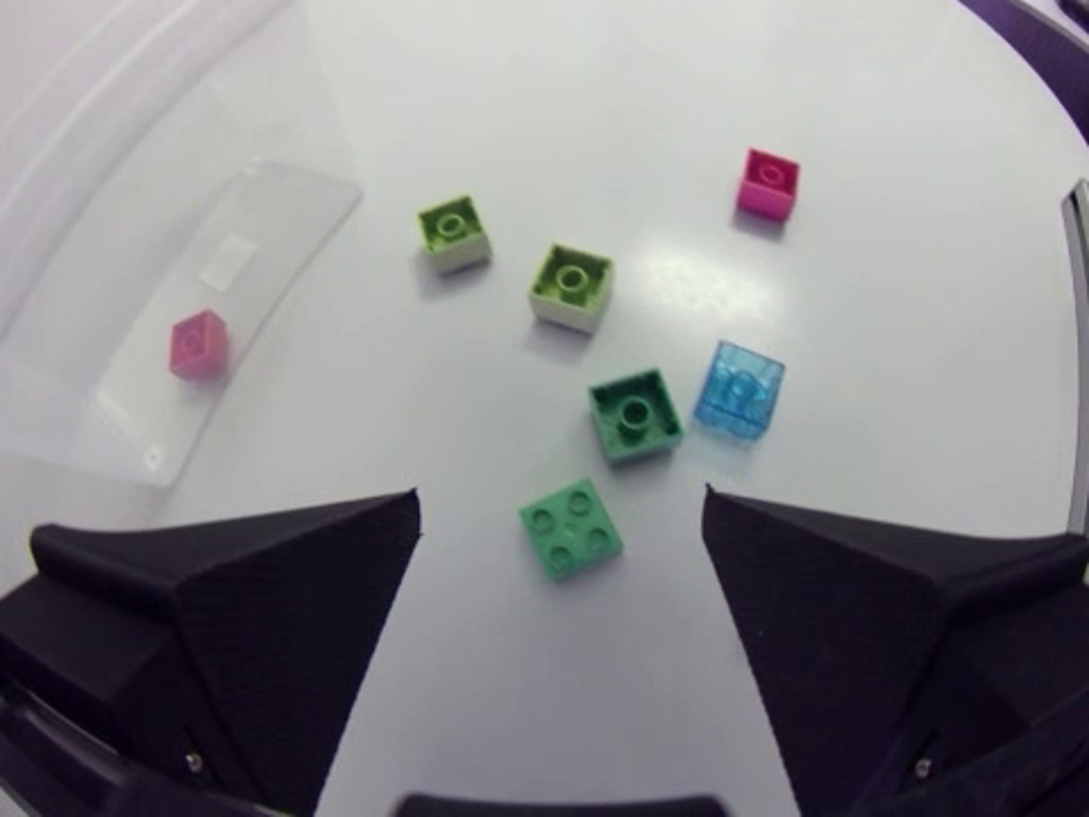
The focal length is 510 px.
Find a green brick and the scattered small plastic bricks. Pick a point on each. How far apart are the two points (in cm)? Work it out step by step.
Green brick: at (570, 527), depth ≈ 19.3 cm
Scattered small plastic bricks: at (629, 418), depth ≈ 21.7 cm
Gap across the image ≈ 4.8 cm
Depth gap = 21.7 - 19.3 = 2.4 cm
Total distance = √(gap across the image² + depth gap²) = √(4.8² + 2.4²) = 5.4 cm
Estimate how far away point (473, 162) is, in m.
0.30
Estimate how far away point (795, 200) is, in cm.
24.5
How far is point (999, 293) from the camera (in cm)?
23.8
